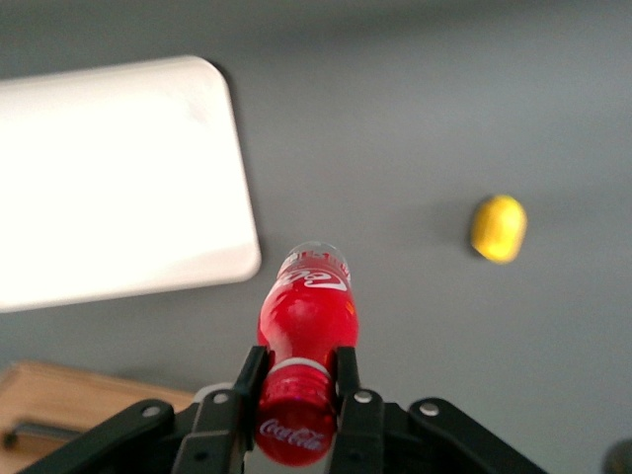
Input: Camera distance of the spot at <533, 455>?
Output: 644 millimeters
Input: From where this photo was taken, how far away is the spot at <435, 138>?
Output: 456 millimeters
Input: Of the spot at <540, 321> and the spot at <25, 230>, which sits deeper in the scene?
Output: the spot at <540, 321>
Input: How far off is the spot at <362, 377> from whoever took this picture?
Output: 569 millimeters
